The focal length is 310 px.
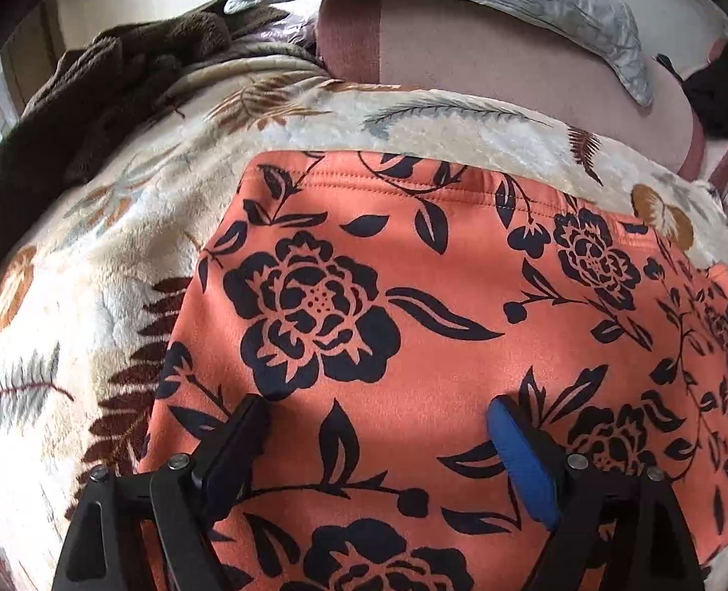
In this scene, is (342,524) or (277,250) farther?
(277,250)

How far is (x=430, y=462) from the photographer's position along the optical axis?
96mm

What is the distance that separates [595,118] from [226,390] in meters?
0.59

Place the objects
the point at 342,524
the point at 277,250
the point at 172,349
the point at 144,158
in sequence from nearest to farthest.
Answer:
the point at 342,524 < the point at 172,349 < the point at 277,250 < the point at 144,158

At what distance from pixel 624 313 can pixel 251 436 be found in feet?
0.63

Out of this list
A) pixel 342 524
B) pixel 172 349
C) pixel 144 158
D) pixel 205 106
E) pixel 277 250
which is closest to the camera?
pixel 342 524

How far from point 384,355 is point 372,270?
4.1 cm

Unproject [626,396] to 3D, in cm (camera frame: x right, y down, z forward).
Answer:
(11.9, 4.4, 9.6)

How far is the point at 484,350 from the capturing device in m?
0.12

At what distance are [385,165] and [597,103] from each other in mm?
467

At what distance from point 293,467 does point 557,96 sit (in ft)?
1.79

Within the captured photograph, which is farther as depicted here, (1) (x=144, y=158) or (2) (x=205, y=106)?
(2) (x=205, y=106)

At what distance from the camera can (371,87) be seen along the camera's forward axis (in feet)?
1.10

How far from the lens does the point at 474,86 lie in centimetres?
35.7

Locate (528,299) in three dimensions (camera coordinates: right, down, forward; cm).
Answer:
(7.6, 0.1, 12.9)

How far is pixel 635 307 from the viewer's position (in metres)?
0.13

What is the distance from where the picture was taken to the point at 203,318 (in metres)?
0.12

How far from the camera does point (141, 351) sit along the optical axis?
0.417ft

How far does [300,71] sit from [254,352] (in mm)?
414

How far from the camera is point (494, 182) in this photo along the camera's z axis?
0.501 feet

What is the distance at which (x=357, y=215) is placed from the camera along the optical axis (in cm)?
15.6

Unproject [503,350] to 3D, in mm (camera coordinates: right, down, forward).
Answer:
(57, 22, 116)

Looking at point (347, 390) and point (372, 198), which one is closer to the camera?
point (347, 390)
